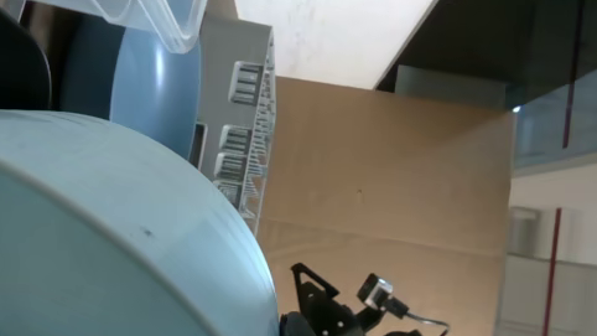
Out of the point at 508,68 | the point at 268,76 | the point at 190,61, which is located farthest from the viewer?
the point at 508,68

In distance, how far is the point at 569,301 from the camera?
110.09 inches

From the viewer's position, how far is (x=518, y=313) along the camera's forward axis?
9.348 feet

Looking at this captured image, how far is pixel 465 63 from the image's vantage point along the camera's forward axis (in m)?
1.14

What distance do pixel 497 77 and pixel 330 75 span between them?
49.7 centimetres

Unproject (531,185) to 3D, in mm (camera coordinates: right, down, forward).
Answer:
(1451, 112, 2603)

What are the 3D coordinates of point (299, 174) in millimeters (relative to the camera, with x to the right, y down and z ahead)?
(-1, 19, 1141)

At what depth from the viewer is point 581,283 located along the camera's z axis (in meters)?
2.81

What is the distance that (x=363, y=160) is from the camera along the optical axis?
45.51 inches

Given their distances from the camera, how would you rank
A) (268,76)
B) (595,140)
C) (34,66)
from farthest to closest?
1. (595,140)
2. (268,76)
3. (34,66)

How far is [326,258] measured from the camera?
111.8 centimetres

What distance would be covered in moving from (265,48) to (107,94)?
0.38 m

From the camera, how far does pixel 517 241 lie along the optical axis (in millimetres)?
2917

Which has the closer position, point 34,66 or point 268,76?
point 34,66

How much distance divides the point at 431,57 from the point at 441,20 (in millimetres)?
164

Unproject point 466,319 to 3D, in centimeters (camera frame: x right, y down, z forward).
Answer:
(46.0, 41.8, 111.8)

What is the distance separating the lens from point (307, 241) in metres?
1.12

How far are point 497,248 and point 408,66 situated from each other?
57.2cm

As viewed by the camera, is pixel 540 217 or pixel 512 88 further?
pixel 540 217

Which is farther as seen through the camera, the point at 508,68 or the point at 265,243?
the point at 508,68

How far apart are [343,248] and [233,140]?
656mm

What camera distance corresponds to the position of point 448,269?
1.13 m

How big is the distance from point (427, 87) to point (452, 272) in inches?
20.95
